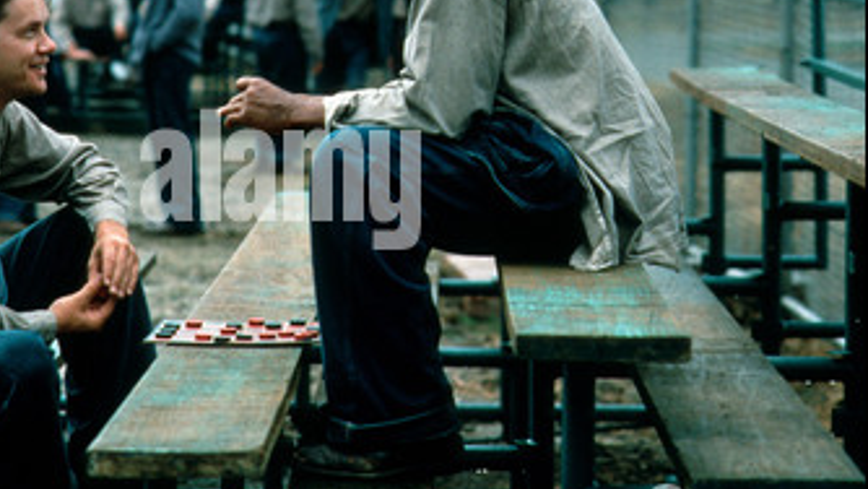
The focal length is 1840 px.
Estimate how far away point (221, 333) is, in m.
4.04
